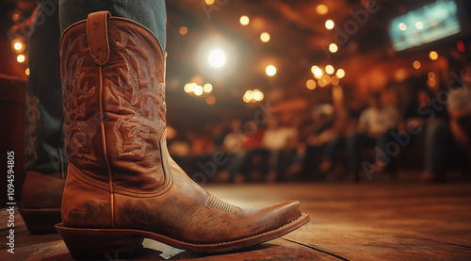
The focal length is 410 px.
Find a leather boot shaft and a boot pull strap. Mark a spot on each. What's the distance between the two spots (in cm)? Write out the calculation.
Leather boot shaft: pixel (113, 101), depth ~ 47.7 cm
Boot pull strap: pixel (98, 37), depth ~ 46.7 cm
Gap across the image ~ 7.4 cm
Depth gap = 47.7 - 46.7 = 1.0 cm
Distance = sqrt(gap across the image**2 + depth gap**2) = sqrt(7.4**2 + 1.0**2) = 7.5 cm
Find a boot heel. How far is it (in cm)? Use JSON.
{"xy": [99, 242], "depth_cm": 46.4}
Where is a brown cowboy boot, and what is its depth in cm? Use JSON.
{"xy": [137, 154], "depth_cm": 48.1}
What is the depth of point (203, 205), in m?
0.506
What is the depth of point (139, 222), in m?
0.472
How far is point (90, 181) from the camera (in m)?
0.485
